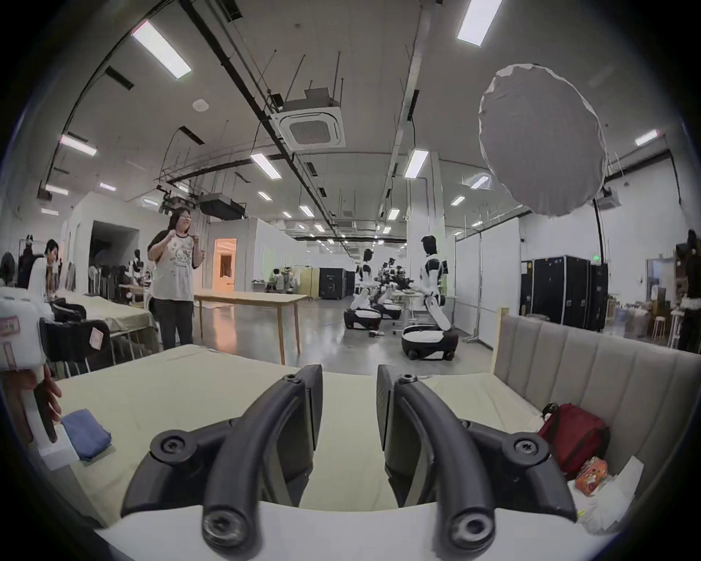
- From this vantage point, how far off is the spot at pixel (270, 167) in feet?
- 13.2 feet
- Work out which of the spot at pixel (464, 142) and the spot at pixel (231, 272) is closer to the camera.
- the spot at pixel (464, 142)
- I'd like to know which is nearer the camera: the spot at pixel (369, 366) or the spot at pixel (256, 184).
- the spot at pixel (369, 366)
- Does the spot at pixel (466, 320) lie farther from the camera than the spot at pixel (388, 233)?
- no
- Based on this photo, what's the distance between the spot at pixel (388, 233) and the spot at pixel (270, 167) in feet?
- 19.6 feet
- Please compute the straight-line distance between the spot at pixel (256, 184) and the spot at pixel (466, 320). I need it in feet.
- 29.7 feet
